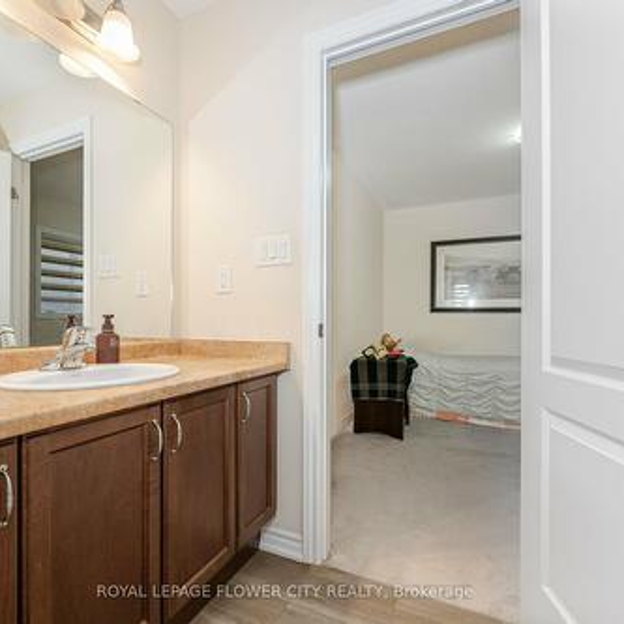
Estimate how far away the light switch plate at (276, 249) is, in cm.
172.6
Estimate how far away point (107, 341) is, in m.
1.496
